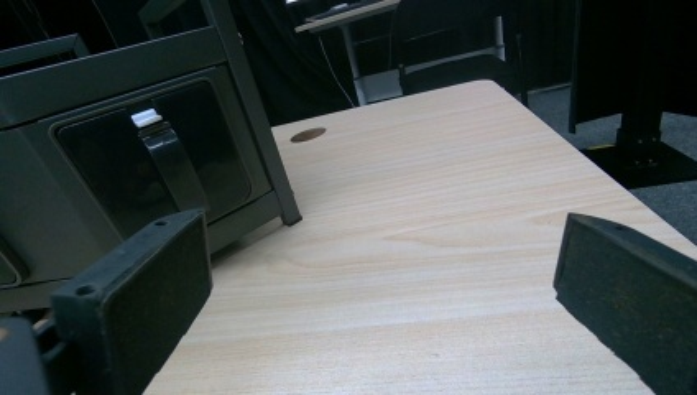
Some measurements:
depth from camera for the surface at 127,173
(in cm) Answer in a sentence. From where the picture was taken, the surface at 127,173 is about 29.9 centimeters away.
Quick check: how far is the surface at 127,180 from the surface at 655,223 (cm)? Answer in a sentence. Going straight from the surface at 127,180 to the surface at 655,223 covers 42.9 centimeters.
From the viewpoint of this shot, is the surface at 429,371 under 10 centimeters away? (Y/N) N
